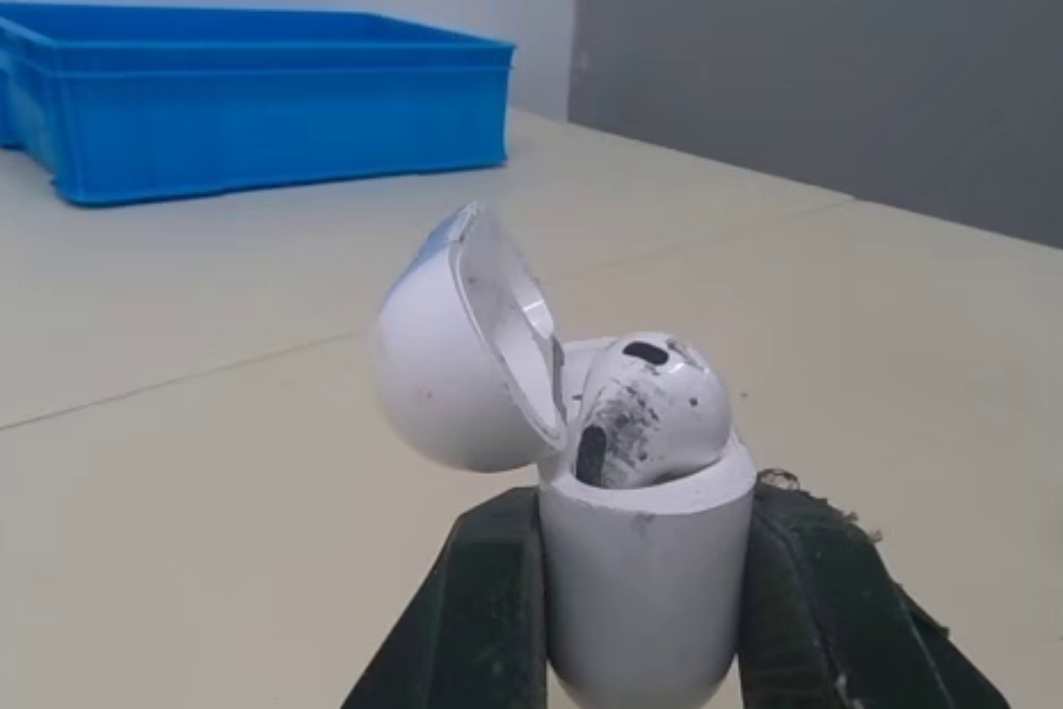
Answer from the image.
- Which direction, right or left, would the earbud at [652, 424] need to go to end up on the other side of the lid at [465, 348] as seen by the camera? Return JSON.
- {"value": "left"}
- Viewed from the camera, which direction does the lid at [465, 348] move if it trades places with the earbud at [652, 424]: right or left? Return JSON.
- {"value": "right"}
